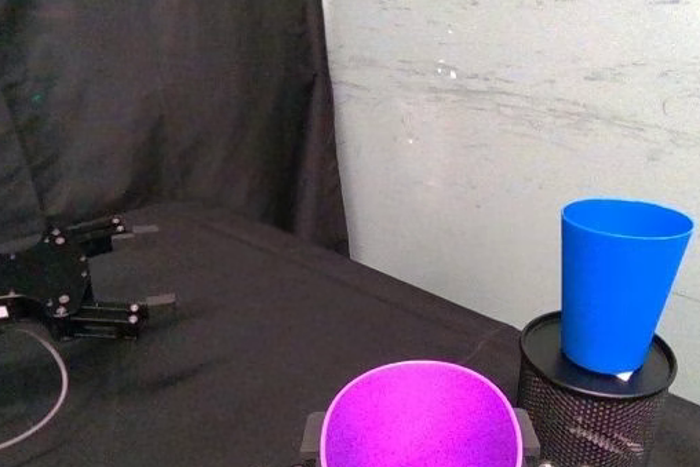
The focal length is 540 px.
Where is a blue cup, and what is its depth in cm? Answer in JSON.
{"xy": [622, 245], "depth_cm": 25.0}
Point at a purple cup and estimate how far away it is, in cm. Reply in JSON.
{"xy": [420, 436], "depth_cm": 16.8}
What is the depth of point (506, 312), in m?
0.858
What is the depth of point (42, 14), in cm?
68.1
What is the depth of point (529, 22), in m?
0.681
